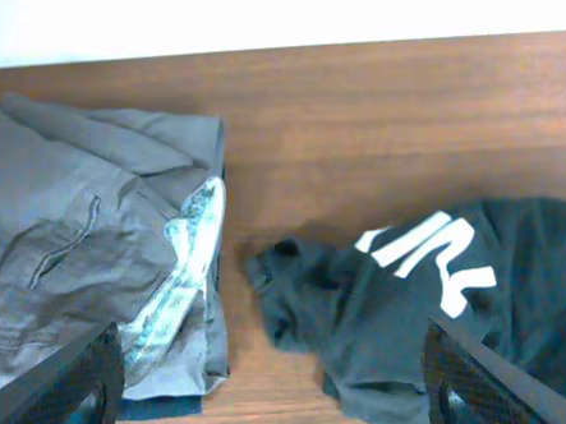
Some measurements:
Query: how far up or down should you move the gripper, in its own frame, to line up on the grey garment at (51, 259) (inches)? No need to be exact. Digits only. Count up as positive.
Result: -6
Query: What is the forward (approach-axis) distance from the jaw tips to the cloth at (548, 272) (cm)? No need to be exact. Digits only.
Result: 22
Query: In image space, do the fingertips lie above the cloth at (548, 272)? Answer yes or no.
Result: no
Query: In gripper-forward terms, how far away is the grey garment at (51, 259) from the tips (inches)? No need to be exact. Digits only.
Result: 9
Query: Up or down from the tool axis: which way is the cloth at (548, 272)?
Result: down
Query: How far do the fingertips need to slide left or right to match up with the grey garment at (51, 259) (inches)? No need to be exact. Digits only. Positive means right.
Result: -8
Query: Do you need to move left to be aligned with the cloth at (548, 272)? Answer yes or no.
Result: no
